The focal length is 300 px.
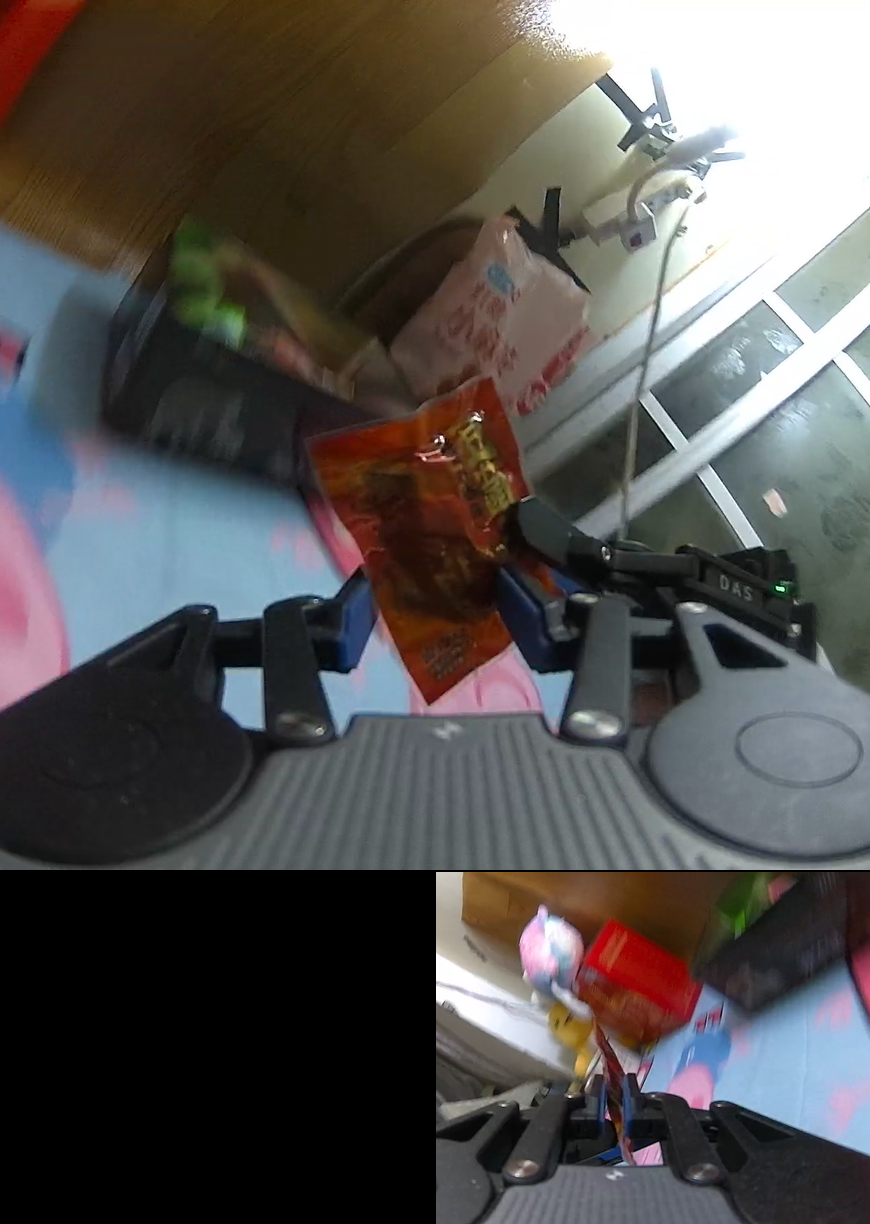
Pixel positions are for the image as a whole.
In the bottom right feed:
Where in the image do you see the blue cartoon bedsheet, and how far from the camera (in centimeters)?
(784, 1050), 25.3 centimeters

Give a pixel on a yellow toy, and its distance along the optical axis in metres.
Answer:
[571, 1030], 0.652 metres

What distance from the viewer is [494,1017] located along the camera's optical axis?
868 millimetres

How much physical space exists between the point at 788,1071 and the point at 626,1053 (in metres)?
0.430

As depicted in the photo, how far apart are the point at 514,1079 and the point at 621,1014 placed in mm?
755

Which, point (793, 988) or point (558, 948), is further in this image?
point (558, 948)

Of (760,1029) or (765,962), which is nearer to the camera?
(765,962)

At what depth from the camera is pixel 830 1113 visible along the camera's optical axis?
0.579ft

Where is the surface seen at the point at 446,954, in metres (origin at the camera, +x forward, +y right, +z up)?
(0.792, -0.670, 0.293)

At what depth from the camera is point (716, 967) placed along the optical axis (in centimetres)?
28.5

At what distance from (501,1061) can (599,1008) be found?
677 mm

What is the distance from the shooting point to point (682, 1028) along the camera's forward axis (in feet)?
1.672

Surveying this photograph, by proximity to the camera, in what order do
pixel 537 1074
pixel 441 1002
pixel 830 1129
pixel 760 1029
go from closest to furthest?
1. pixel 830 1129
2. pixel 760 1029
3. pixel 441 1002
4. pixel 537 1074

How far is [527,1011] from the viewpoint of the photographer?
36.48 inches

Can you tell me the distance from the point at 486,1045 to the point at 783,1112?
1.015 m

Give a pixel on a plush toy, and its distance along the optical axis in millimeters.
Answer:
(551, 956), 496 millimeters

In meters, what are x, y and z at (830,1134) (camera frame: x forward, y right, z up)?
(0.169, 0.116, -0.059)

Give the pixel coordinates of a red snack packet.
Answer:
[616,1074]

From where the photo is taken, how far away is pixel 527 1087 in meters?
0.965

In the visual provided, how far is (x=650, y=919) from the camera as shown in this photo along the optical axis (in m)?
0.496

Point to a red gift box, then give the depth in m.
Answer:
[637, 989], 0.477 m

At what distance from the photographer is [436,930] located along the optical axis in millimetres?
691
